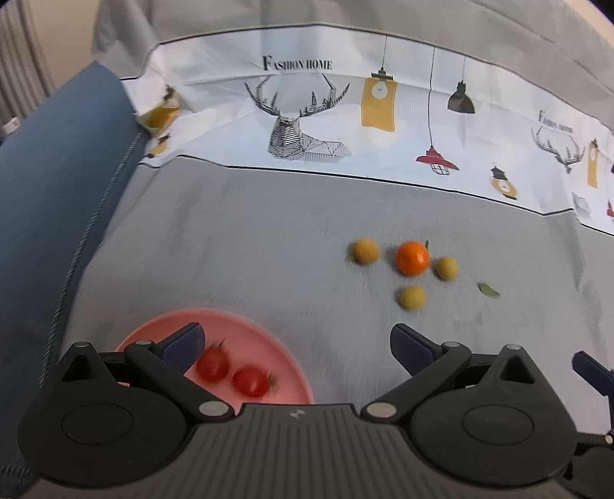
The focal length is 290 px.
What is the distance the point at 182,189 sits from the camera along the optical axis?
1.170ft

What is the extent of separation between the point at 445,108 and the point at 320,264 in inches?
15.99

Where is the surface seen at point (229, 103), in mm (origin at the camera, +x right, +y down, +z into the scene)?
(-130, -284, 463)

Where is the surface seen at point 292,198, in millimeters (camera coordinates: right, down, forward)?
(-10, -76, 368)

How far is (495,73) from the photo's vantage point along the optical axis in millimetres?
380

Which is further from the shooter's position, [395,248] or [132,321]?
[395,248]

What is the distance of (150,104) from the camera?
35.9cm

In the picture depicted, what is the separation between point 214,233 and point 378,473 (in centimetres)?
32.0

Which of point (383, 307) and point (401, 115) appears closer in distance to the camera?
point (383, 307)

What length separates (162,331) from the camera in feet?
0.791

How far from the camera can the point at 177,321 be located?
0.808 feet

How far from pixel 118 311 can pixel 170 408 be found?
0.841 ft

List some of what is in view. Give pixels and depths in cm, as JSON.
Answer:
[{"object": "green leaf", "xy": [488, 290], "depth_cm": 30.0}, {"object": "pink plate", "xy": [269, 338], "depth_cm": 23.9}, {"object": "grey cloth", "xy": [230, 238], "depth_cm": 32.9}]

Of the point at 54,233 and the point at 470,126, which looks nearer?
the point at 54,233

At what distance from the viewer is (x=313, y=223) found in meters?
0.347

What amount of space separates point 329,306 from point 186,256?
0.556 feet

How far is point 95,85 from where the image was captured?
0.296 m

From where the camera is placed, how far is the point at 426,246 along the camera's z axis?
0.334 metres
